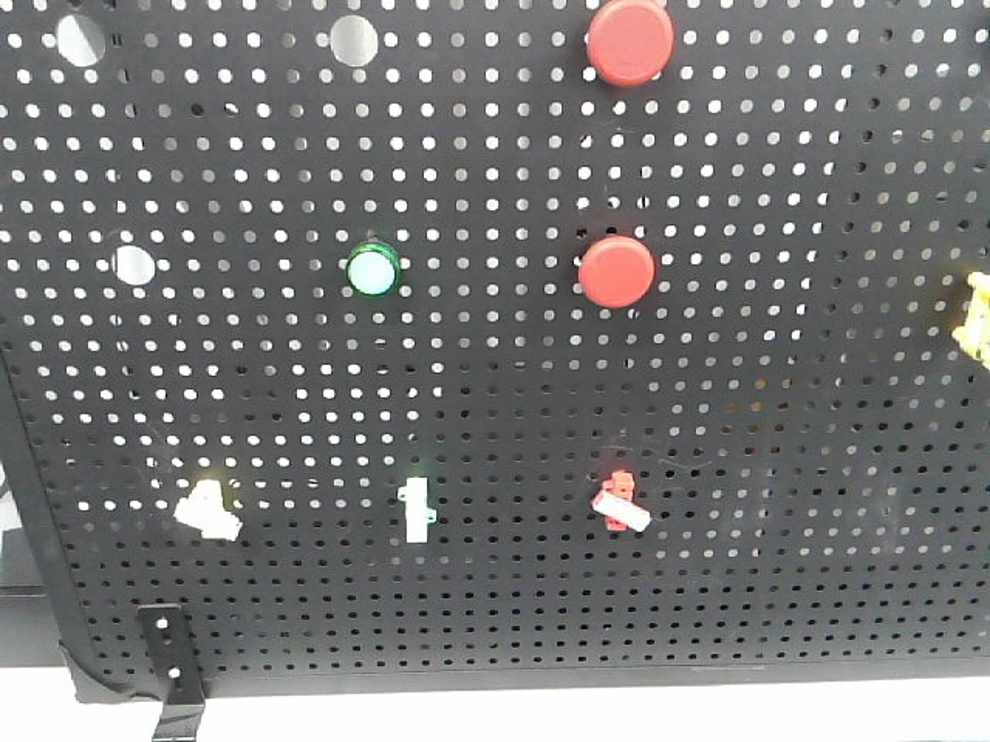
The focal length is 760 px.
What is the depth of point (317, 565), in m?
0.499
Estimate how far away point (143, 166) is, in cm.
38.4
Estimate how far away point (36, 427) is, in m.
0.450
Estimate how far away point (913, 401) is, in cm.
46.0
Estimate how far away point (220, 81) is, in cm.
36.7
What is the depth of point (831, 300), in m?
0.431
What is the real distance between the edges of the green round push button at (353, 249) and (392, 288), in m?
0.028
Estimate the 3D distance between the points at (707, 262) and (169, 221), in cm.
28.6
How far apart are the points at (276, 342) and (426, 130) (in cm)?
14.4
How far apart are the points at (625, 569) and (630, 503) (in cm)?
6.4
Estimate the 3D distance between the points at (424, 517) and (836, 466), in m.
0.260
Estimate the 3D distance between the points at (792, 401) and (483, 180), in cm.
23.0
